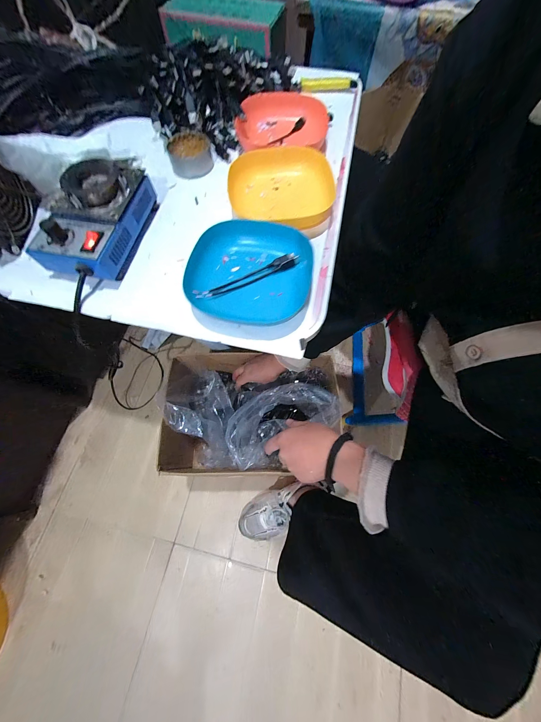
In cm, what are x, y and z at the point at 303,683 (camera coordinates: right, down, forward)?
(7.4, 71.5, 54.5)

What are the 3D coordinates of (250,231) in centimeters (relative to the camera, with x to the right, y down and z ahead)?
(-2.5, -16.2, 30.8)

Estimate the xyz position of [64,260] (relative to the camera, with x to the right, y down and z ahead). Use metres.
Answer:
(-0.239, -0.116, 0.285)

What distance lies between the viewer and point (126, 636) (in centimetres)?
59.0

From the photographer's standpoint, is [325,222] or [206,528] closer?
[325,222]

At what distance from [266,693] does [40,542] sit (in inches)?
25.61

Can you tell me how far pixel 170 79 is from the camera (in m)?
0.39

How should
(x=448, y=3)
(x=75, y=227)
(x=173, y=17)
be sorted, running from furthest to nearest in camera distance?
(x=173, y=17)
(x=448, y=3)
(x=75, y=227)

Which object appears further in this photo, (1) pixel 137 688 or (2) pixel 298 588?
(1) pixel 137 688

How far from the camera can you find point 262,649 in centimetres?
56.7

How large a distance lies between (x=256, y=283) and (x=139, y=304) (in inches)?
5.78

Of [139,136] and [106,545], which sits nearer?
[139,136]

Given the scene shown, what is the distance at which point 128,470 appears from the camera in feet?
2.33

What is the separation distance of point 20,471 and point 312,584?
76.6 cm

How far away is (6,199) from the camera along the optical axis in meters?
0.31

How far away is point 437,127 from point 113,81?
1.655 ft

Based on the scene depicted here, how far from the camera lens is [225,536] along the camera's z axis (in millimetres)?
659

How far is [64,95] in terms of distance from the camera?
1.309ft

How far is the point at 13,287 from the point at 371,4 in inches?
35.60

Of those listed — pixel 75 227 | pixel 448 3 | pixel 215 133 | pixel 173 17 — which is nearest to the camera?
pixel 75 227

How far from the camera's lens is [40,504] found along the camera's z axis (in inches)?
26.22

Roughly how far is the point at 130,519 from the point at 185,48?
1.00 m

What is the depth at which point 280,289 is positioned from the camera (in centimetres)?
29.9
